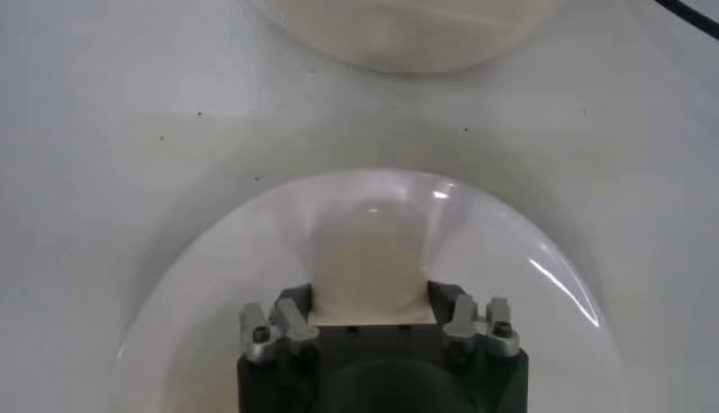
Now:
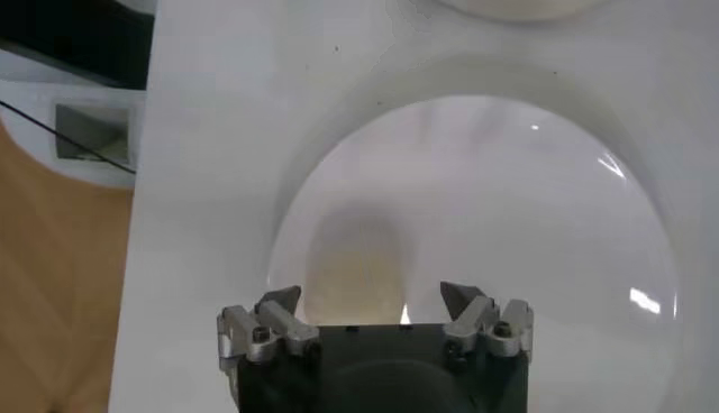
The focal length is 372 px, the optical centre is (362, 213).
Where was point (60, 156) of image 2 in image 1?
out of view
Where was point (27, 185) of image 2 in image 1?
out of view
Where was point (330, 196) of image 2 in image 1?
[191, 312]
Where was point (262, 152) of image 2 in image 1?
[103, 255]
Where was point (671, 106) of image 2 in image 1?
[595, 160]
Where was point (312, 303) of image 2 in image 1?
out of view
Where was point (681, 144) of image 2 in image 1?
[611, 202]
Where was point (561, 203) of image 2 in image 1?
[486, 288]
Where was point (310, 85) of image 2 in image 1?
[165, 165]
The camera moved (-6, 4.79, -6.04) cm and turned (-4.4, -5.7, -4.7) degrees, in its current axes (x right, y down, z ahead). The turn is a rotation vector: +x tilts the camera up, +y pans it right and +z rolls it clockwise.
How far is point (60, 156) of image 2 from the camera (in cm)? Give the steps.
Match in image 1: out of view, so can't triangulate
Estimated depth ≈ 85.0 cm
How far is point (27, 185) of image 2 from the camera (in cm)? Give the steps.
Match in image 1: out of view, so can't triangulate
Estimated depth ≈ 106.3 cm
